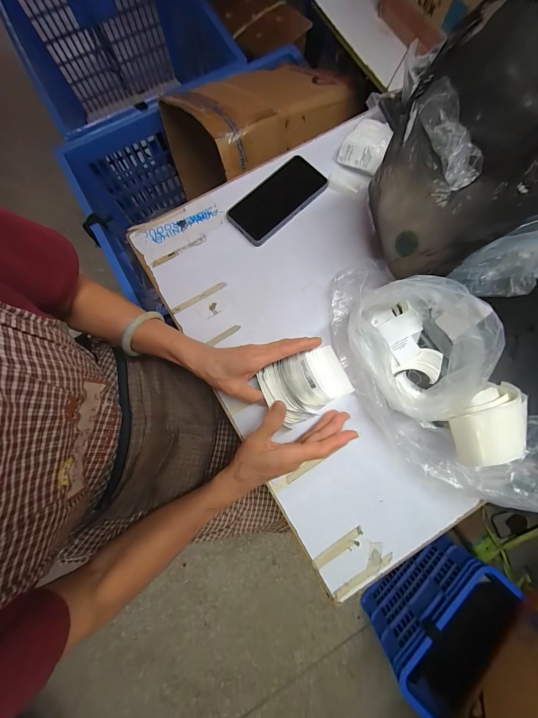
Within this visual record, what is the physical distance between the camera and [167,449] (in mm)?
410

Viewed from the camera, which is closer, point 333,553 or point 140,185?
point 333,553

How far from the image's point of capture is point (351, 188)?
0.44 m

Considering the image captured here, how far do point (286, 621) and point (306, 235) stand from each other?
1282mm

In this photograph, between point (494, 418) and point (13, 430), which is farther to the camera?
point (494, 418)

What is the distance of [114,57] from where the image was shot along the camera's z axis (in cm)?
120.9

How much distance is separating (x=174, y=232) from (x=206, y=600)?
4.002 ft

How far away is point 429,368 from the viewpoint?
33.3 centimetres

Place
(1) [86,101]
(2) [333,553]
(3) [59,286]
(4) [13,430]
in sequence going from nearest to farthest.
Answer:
(4) [13,430] → (3) [59,286] → (2) [333,553] → (1) [86,101]

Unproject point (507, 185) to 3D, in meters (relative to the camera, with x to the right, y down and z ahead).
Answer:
(0.199, -0.144, 0.221)

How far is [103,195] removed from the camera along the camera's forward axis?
94.8cm

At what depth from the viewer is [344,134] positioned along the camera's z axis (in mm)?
448

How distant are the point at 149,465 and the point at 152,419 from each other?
63 millimetres

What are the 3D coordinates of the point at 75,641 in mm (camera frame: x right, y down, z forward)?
(-190, 277, 260)

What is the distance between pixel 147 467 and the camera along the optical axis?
0.36 m

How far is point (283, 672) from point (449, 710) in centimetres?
53.3

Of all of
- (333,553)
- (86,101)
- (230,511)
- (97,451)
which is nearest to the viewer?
(97,451)

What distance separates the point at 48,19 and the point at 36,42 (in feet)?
0.32

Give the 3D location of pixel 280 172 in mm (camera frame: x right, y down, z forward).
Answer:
(20, -312, 442)

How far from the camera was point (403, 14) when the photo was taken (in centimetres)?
57.0

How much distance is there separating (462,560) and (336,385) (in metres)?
0.89

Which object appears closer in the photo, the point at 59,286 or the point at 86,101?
the point at 59,286

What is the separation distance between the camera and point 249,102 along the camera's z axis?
64.7 centimetres
